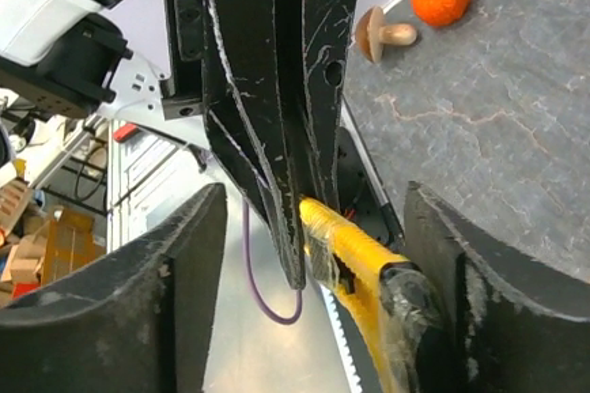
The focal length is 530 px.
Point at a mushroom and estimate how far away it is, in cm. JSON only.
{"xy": [375, 34], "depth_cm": 74.1}
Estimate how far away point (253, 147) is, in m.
0.209
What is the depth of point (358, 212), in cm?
66.4
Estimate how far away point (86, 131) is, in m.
1.327
